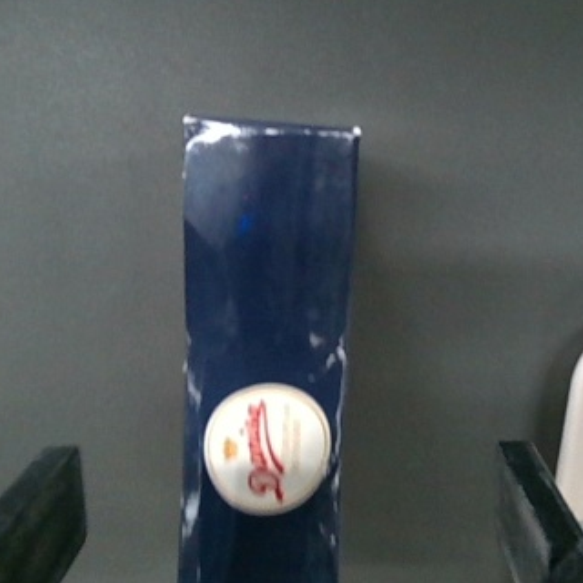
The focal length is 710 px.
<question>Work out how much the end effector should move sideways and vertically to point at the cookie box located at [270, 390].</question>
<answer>Left by 0.004 m, then up by 0.006 m</answer>
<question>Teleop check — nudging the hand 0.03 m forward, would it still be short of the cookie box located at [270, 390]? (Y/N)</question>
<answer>N</answer>
